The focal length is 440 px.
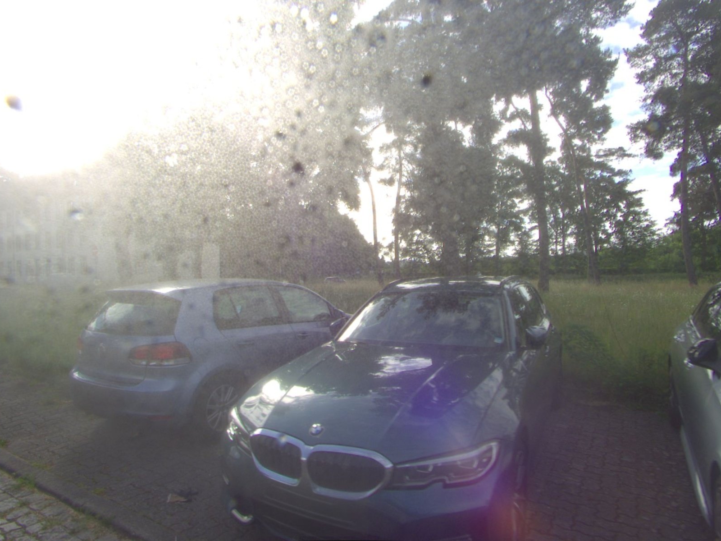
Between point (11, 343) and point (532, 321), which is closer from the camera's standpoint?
point (532, 321)

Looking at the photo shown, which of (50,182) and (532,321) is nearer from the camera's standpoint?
(532,321)

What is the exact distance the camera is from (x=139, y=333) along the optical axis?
383 centimetres

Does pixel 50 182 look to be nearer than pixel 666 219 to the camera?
Yes

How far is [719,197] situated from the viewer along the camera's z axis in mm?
40394

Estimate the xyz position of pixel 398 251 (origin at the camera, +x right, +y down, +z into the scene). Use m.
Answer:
(4.22, -2.05, 49.54)

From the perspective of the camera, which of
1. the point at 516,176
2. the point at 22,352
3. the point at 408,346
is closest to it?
the point at 408,346

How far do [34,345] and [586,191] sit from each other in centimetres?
4840

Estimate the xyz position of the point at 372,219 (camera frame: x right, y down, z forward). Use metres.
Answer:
(1.09, -4.23, 38.64)

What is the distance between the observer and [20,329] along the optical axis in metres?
7.65

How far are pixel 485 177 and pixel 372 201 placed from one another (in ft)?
98.9

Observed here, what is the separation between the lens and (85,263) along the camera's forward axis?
5428cm

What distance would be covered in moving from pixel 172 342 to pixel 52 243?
222 ft

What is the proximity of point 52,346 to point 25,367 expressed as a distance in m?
0.48

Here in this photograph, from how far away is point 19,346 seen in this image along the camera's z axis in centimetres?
709

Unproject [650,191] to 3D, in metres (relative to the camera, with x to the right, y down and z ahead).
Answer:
(29.06, -7.60, 45.39)

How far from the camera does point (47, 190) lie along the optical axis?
18806mm

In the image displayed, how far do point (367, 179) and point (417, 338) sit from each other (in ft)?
13.4

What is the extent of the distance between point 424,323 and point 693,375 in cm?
296

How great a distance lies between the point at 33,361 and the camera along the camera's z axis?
21.3 feet

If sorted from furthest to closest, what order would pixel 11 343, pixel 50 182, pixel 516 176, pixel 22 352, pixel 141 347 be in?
pixel 50 182, pixel 516 176, pixel 11 343, pixel 22 352, pixel 141 347

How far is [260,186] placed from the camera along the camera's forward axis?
21.9 metres

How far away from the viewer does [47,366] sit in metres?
6.27
